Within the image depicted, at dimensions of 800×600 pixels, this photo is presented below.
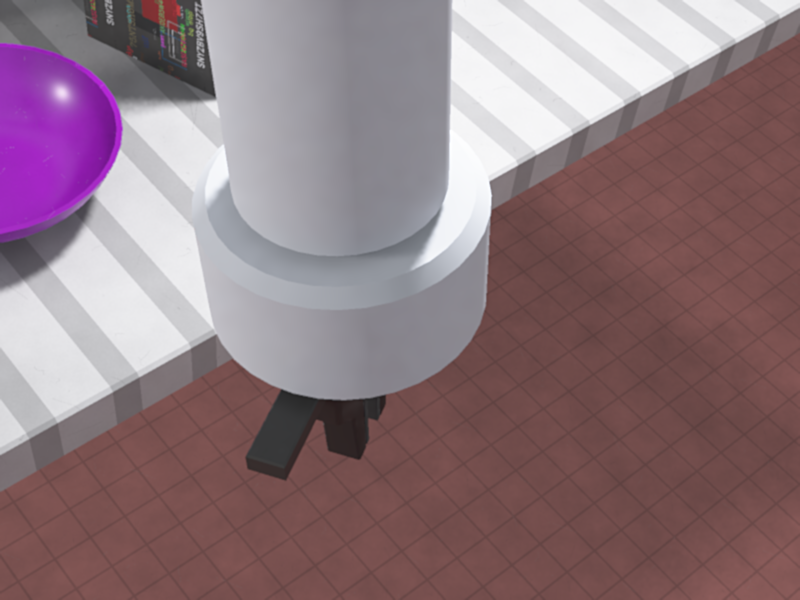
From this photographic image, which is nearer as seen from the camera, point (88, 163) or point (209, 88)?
point (88, 163)

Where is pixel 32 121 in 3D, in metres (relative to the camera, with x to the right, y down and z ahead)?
(-0.186, -0.090, 0.658)

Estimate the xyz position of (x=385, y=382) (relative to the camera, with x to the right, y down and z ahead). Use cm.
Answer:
(-0.3, 1.9, 30.0)

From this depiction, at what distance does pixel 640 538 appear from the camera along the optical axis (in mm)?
1488

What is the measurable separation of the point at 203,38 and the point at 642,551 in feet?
3.25

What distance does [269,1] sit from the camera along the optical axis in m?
0.23

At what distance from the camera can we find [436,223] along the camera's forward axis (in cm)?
29.0

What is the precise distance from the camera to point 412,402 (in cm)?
157.8

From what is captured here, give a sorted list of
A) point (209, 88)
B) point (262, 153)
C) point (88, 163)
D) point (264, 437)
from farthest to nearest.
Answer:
point (209, 88) → point (88, 163) → point (264, 437) → point (262, 153)

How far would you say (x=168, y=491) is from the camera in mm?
1470

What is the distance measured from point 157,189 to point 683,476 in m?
1.04

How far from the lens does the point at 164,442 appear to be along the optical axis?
1510 mm

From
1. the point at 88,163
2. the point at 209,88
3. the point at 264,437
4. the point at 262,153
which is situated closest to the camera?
the point at 262,153

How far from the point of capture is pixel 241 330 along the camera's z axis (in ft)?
0.97

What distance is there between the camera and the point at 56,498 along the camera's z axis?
57.16 inches

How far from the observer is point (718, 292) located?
1.74m

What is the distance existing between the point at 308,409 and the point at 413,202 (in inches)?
2.35

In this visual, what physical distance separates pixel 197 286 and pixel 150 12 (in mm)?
159

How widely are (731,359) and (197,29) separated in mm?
1154

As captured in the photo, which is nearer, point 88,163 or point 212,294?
point 212,294

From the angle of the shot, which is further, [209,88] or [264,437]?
[209,88]

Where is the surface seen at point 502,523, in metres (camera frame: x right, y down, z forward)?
(0.117, 0.255, 1.484)
